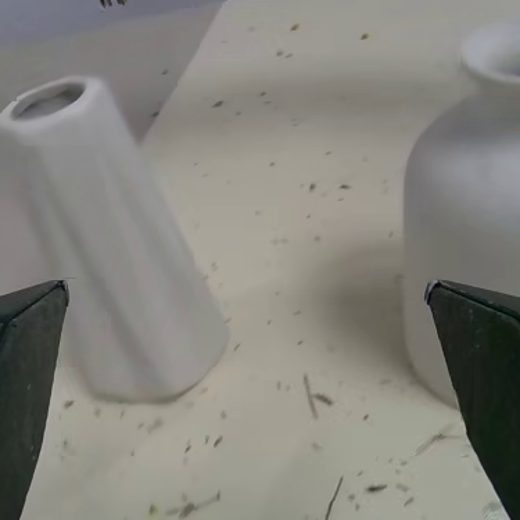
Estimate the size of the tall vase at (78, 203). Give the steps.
True span ≈ 13.0 cm
Edges: (25, 95), (173, 396)
Apparent span = √((173 - 25)² + (396 - 95)²) = 335 px
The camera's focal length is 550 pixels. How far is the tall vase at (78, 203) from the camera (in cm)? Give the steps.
Depth = focal length · true span / apparent span = 550 · 13.0 / 335 = 21.3 cm
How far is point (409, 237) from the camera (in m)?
0.176
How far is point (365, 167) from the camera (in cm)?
30.9
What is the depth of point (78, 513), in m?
0.200
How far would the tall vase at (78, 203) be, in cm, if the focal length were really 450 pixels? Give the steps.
Depth = focal length · true span / apparent span = 450 · 13.0 / 335 = 17.5 cm
